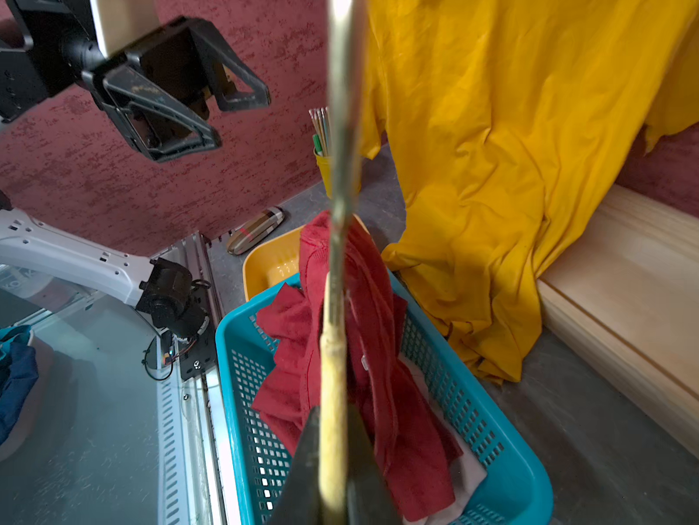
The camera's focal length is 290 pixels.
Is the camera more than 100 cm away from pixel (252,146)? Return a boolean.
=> false
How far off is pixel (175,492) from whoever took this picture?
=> 39.8 cm
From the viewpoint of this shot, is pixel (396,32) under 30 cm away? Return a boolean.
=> false
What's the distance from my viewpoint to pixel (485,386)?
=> 40.9 cm
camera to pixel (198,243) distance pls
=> 75.3 cm
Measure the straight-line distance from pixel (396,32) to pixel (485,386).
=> 46.1 cm
